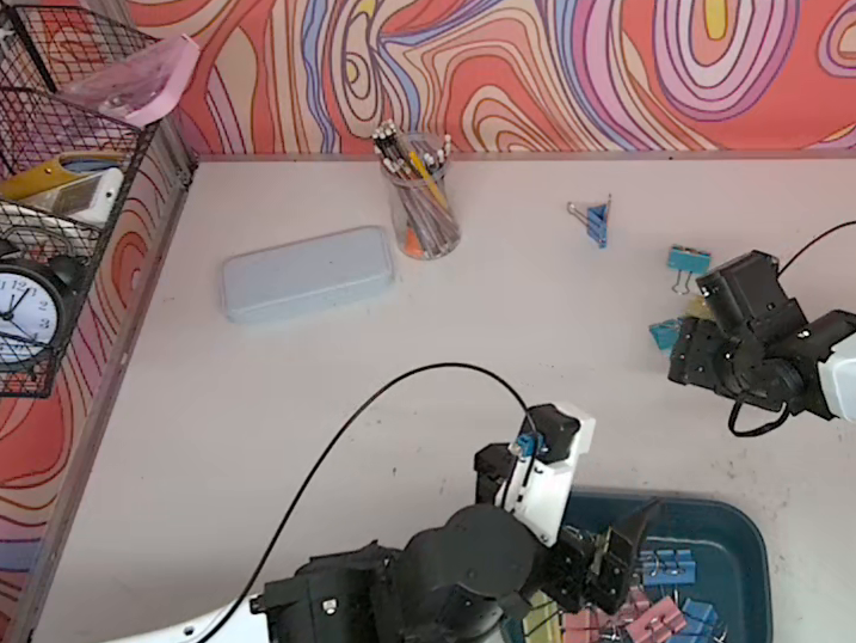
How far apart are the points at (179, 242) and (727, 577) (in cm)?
80.3
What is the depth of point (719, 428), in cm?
96.3
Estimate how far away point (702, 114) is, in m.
1.22
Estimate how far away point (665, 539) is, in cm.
87.7
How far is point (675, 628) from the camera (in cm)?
81.0
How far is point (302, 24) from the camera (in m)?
1.10
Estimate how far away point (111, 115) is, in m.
0.79
